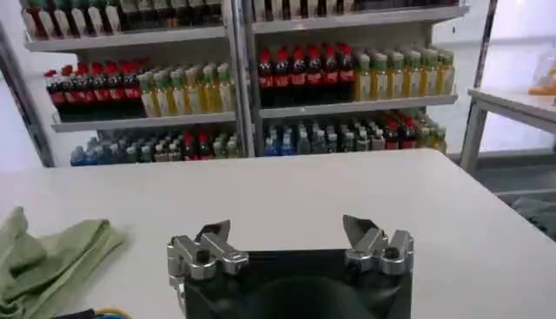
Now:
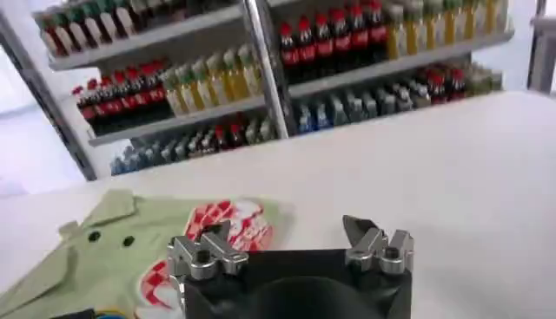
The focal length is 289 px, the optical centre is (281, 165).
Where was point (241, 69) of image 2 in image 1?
[217, 84]
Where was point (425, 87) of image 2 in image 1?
[381, 130]
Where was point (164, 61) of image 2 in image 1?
[145, 63]
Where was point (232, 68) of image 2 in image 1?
[209, 82]
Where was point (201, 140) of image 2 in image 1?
[168, 144]
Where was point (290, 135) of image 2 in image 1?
[257, 154]
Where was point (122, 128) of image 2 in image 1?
[90, 119]
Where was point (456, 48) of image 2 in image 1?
[410, 101]
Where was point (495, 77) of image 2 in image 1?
[440, 131]
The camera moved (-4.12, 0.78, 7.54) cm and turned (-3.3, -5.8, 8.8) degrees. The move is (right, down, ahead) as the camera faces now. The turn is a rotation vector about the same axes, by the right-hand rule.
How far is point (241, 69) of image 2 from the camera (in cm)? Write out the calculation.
Match in image 1: (217, 84)
Lens distortion: small
Corrected for the turn = (217, 84) rotated by (3.3, 5.8, -8.8) degrees = (233, 76)
Parallax in x = 233 - 241 = -8 px, too small to triangulate
Depth ≈ 121.9 cm
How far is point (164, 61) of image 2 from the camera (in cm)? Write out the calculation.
Match in image 1: (145, 63)
Lens distortion: small
Corrected for the turn = (145, 63) rotated by (3.3, 5.8, -8.8) degrees = (162, 68)
Parallax in y = 68 - 61 = 7 px, too small to triangulate
Depth ≈ 138.4 cm
